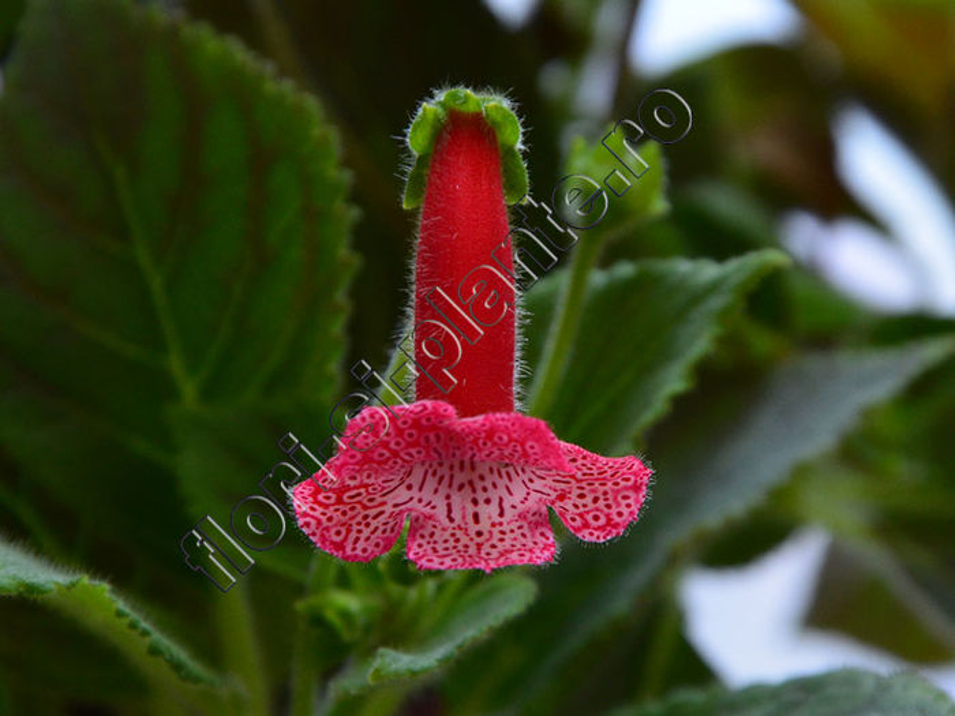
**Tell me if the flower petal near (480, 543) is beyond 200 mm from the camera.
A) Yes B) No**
B

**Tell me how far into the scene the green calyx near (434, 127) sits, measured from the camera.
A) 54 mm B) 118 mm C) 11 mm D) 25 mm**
B

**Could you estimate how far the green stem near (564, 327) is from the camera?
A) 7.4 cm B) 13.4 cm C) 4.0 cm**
B

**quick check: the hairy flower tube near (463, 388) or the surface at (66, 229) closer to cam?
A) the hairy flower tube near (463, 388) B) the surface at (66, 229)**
A

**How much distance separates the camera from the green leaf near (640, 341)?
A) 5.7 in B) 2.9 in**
A

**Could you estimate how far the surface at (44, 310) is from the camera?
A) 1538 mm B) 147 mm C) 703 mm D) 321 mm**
B

